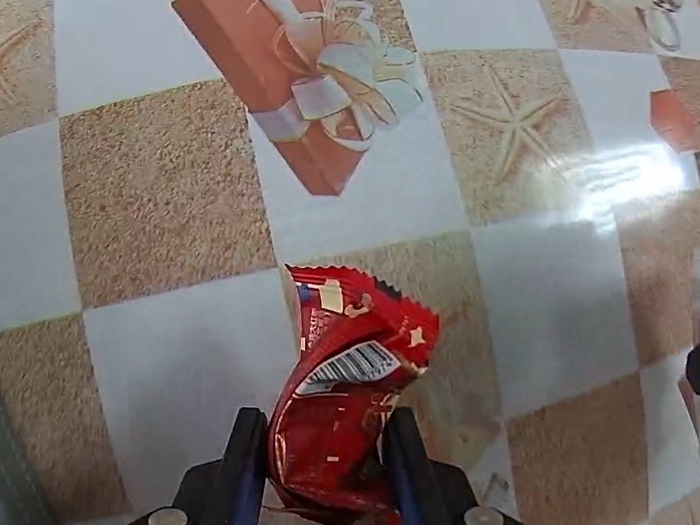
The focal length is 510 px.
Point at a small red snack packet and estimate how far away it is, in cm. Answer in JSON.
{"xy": [365, 338], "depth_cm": 9.8}
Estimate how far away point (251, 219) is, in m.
0.150
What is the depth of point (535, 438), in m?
0.159
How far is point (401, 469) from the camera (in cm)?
9.3
